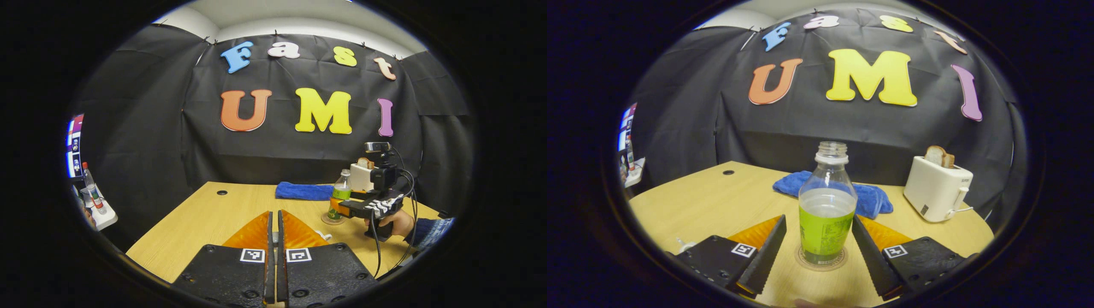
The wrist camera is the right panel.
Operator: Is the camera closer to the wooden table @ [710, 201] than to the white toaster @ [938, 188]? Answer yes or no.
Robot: no
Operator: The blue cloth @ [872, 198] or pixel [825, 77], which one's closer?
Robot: the blue cloth @ [872, 198]
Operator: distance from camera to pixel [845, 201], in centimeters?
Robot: 12.1 centimeters
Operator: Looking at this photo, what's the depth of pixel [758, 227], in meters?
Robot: 0.110 meters
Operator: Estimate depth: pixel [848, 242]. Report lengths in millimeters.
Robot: 219 millimeters
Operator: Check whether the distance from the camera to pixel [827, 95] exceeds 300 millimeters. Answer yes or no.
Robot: yes
